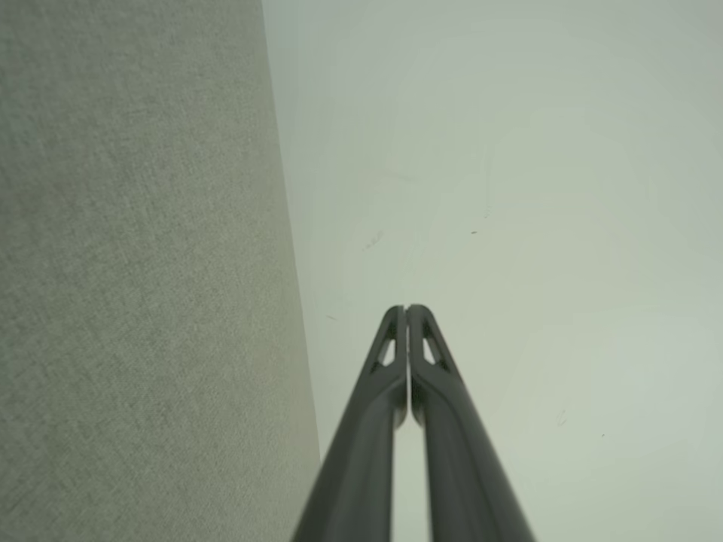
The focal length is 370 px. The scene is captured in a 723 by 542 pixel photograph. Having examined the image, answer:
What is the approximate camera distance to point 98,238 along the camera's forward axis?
0.15m

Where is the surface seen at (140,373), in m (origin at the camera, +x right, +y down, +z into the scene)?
(-0.098, 0.046, 0.174)

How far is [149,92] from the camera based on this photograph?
171 mm

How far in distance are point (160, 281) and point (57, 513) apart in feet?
0.31

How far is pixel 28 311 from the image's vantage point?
0.12m

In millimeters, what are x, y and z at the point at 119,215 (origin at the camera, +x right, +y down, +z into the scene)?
(-99, -23, 158)

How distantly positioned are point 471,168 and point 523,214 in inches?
3.95

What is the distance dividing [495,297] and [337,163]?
0.32 m

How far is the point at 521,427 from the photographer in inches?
25.61

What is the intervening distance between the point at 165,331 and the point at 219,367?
62 millimetres

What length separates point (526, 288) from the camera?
1.799 feet

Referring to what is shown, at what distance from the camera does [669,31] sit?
1.269 feet

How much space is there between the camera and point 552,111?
0.45 meters

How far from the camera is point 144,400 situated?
17.7 cm

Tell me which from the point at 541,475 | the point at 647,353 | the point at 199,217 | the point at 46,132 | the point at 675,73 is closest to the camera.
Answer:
the point at 46,132

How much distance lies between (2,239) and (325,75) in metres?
0.47

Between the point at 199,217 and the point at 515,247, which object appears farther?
the point at 515,247

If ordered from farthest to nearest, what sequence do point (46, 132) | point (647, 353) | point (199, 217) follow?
point (647, 353) > point (199, 217) > point (46, 132)

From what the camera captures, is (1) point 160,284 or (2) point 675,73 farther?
(2) point 675,73

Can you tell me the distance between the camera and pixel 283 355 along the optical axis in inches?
14.40

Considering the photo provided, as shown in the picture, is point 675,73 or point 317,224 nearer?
point 675,73

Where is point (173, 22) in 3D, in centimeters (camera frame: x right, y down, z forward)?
(-9.4, -12.5, 18.6)

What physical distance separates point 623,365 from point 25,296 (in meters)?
0.71
